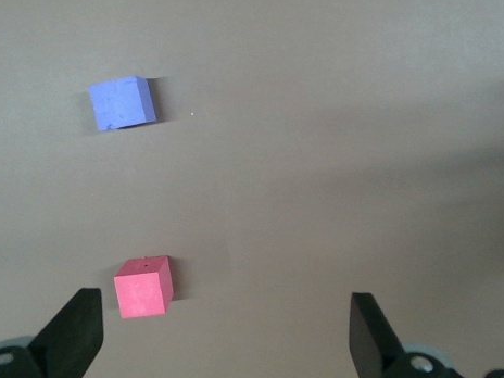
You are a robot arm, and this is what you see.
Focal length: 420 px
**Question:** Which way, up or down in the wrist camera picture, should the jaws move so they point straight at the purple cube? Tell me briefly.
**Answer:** I'd say up.

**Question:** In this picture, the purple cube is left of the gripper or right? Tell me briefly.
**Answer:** Left, that's it.

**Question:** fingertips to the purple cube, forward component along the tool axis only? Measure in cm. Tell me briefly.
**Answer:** Close to 36.8 cm.

